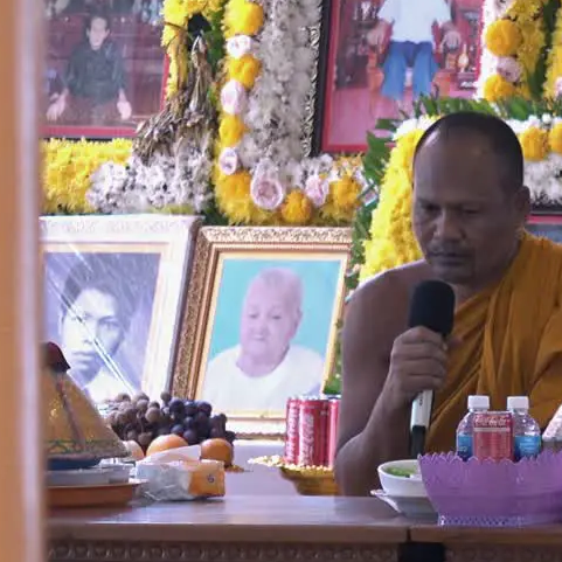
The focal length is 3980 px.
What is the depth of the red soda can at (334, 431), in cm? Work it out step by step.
Opposite edges: (334, 395), (330, 468)
True size ≈ 22.7 cm
Size in the image = √((334 - 330)² + (468 - 395)²) = 73 px
Distance = focal length · true size / size in the image = 3980 · 22.7 / 73 = 1237.6 cm
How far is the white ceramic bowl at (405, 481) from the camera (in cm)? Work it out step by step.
Opposite edges: (378, 478), (422, 478)
True size ≈ 6.6 cm
Size in the image = 422 - 378 = 44 px
Distance = focal length · true size / size in the image = 3980 · 6.6 / 44 = 597.0 cm
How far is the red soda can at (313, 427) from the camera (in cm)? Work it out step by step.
Opposite edges: (317, 397), (315, 466)
True size ≈ 21.5 cm
Size in the image = √((317 - 315)² + (466 - 397)²) = 69 px
Distance = focal length · true size / size in the image = 3980 · 21.5 / 69 = 1240.1 cm
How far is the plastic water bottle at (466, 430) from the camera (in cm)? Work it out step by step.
Opposite edges: (480, 395), (459, 456)
True size ≈ 9.6 cm
Size in the image = √((480 - 459)² + (456 - 395)²) = 65 px
Distance = focal length · true size / size in the image = 3980 · 9.6 / 65 = 587.8 cm
